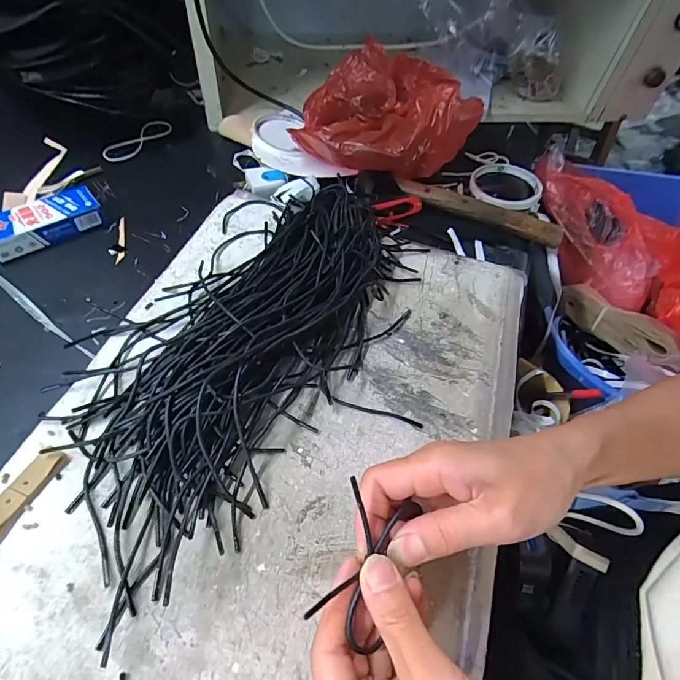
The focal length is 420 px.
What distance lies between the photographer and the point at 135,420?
27.3 centimetres

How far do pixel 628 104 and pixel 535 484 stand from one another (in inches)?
27.15

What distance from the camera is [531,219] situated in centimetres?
46.5

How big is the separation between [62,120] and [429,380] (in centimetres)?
51.6

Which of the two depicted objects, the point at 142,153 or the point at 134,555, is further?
the point at 142,153

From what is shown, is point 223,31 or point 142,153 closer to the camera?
point 142,153

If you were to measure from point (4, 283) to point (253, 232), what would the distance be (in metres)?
0.229

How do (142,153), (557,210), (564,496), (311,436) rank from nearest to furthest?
(564,496) < (311,436) < (142,153) < (557,210)

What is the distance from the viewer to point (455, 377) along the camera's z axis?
0.334 metres

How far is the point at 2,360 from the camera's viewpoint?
1.132 feet

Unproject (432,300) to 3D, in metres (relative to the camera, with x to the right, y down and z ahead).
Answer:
(0.083, -0.036, 0.380)

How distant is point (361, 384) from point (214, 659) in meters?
0.187

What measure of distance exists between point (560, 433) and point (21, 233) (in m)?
0.481

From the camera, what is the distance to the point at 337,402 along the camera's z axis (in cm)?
31.3

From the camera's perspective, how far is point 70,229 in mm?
428

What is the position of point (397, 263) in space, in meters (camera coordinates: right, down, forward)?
(0.054, -0.072, 0.400)

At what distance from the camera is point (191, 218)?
46.6 cm

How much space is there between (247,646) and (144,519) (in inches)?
3.69

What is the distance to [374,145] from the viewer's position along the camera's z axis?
443 millimetres

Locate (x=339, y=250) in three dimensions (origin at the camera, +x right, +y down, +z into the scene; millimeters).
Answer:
(0, -76, 355)

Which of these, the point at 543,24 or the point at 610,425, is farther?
the point at 543,24

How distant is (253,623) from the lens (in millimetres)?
230

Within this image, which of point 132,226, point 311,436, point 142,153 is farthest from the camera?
point 142,153
